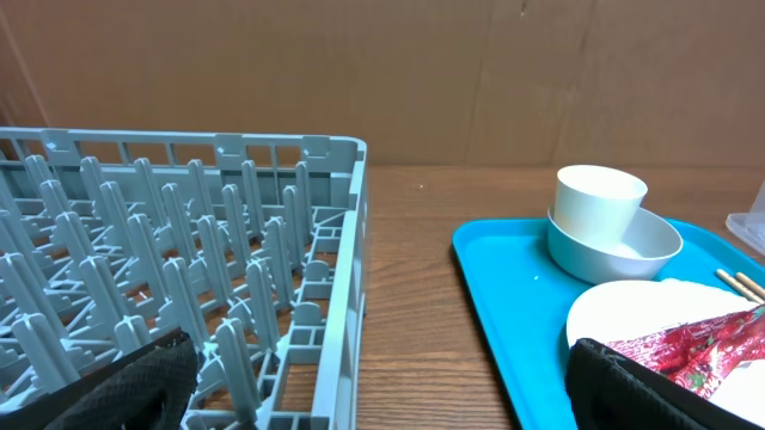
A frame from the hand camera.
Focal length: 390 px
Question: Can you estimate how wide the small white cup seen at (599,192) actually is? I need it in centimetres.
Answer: About 7.1 cm

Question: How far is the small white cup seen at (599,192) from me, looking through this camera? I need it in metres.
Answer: About 0.367 m

